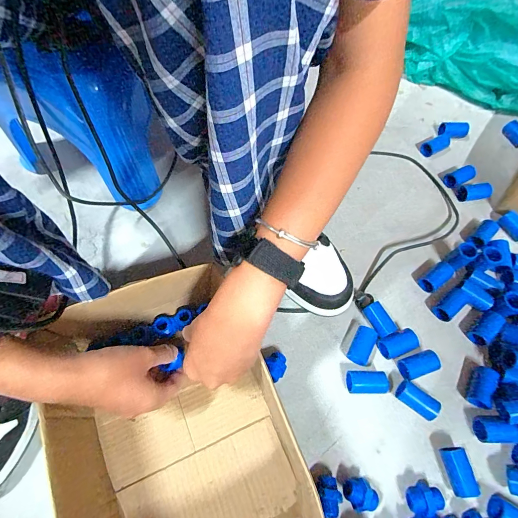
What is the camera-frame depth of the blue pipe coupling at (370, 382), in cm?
40.0
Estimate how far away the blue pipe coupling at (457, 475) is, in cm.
36.2
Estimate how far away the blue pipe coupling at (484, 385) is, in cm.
40.2
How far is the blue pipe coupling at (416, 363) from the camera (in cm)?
41.2
